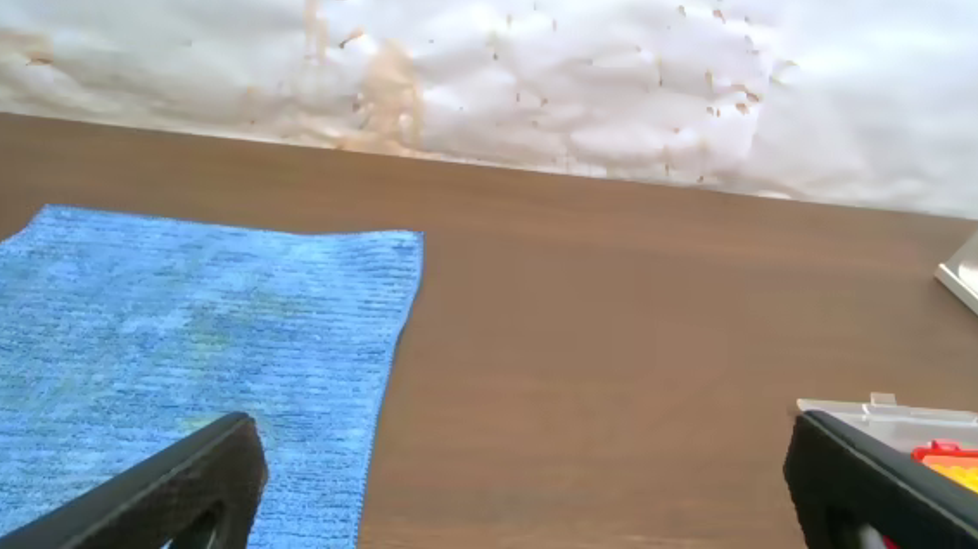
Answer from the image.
Prompt: Give the lateral move that would center the gripper on the blue woven cloth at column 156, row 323. No need to be exact.
Response: left by 0.24 m

Prompt: Approach-axis distance from fingertips to the blue woven cloth, please. No need to be exact.
Response: approx. 0.20 m

